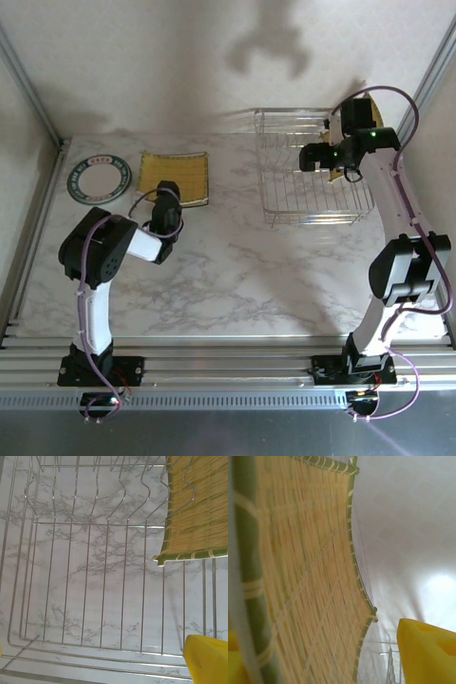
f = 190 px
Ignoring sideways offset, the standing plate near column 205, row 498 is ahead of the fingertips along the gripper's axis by 19 cm.
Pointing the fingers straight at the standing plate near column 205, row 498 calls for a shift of 15 cm to the right and 6 cm up.
